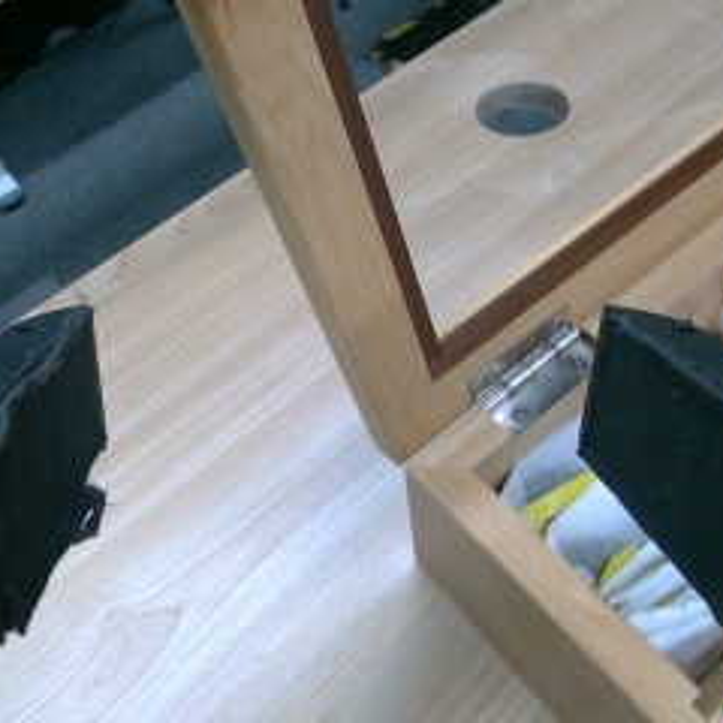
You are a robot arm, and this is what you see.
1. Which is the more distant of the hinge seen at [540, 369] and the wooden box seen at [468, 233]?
The wooden box is more distant.
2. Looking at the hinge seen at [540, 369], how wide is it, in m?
Just about 0.018 m.
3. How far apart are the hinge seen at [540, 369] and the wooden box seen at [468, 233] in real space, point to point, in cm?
15.0 cm or so.
